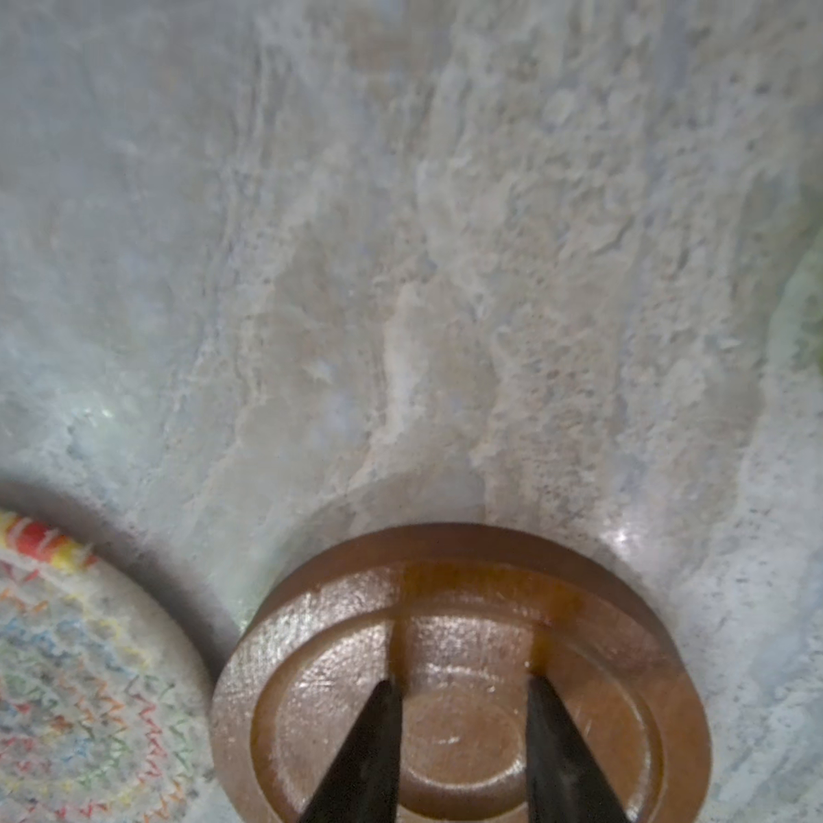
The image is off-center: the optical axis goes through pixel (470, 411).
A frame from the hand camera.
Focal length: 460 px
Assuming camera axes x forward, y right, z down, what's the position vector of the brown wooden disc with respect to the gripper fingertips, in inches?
(-0.3, -0.1, -0.8)
